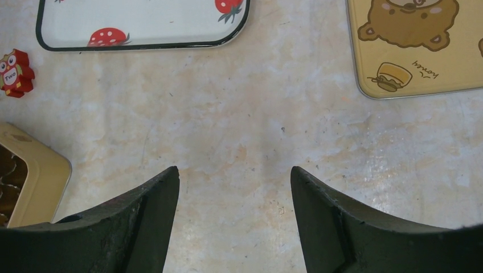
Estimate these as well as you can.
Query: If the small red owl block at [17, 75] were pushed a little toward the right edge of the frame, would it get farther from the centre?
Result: No
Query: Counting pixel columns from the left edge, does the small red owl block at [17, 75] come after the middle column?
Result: No
